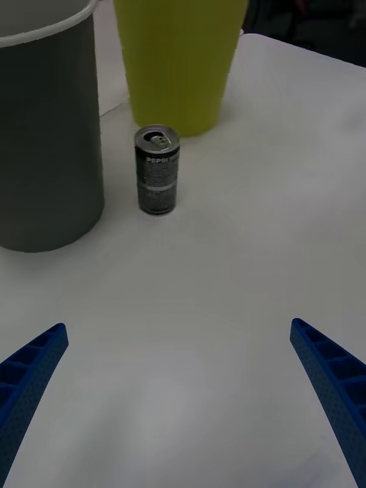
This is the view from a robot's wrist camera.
how long is the can at pixel 156,169
I need it in cm.
Answer: 11 centimetres.
Judging by the image, how wide do you think the can at pixel 156,169 is? I need it in cm.
Answer: 5 centimetres.
At what distance from the camera does the green bin at pixel 178,60 appear? I need it in cm.
Answer: 40 centimetres.
Say the depth of the can at pixel 156,169. I need it in cm.
Answer: 34 centimetres.
